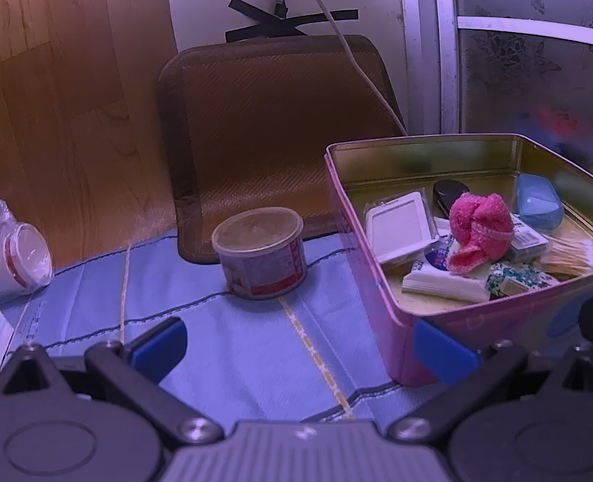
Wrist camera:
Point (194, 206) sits 510 millimetres from the camera.
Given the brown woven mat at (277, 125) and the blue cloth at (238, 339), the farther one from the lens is the brown woven mat.
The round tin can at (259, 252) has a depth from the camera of 308 millimetres.
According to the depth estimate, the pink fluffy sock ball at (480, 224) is 280 millimetres from the camera.
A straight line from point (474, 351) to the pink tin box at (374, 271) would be 148 millimetres long.
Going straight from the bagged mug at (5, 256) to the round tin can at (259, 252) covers 353 millimetres.
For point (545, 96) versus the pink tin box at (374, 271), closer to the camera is the pink tin box at (374, 271).
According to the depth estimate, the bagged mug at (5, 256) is 359 millimetres from the camera.
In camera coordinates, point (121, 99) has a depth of 442 millimetres.
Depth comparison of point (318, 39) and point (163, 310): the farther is point (318, 39).
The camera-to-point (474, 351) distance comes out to 96 millimetres.
